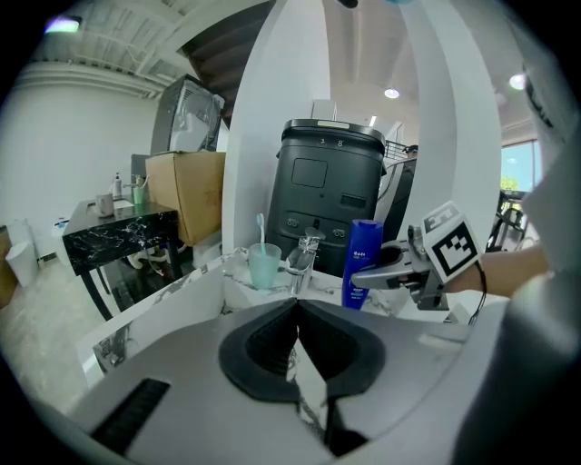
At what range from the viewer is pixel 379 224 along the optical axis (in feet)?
0.65

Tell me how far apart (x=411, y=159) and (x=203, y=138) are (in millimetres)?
1732

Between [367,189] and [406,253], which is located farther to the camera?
[367,189]

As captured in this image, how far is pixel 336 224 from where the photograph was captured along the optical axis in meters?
0.62

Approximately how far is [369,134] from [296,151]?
326mm

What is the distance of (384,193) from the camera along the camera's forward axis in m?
0.84

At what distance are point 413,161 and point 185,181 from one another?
114.9cm

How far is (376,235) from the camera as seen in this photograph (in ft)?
0.63

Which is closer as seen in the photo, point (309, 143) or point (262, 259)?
point (262, 259)

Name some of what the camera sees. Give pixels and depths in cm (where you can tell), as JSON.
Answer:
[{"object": "black marble table", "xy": [119, 232]}, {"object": "dark grey machine", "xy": [331, 195], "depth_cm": 59.3}, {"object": "bottle", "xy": [365, 264], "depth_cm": 20.6}, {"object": "cardboard box", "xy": [186, 192], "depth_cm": 52.3}, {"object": "toothbrush", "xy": [260, 224], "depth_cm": 34.7}, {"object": "faucet", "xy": [304, 259], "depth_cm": 24.0}]

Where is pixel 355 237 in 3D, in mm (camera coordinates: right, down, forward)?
(97, 9, 205)

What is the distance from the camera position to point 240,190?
2.196ft

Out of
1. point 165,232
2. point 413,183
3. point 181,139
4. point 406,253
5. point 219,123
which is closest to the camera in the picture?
point 406,253

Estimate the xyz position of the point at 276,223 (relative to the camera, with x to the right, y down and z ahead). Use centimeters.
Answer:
(-9.0, -4.3, 71.1)

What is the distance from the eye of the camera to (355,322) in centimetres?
6.5

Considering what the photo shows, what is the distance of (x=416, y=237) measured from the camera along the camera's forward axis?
0.550 ft

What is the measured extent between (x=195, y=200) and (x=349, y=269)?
27.90 inches

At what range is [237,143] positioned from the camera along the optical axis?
0.58 m
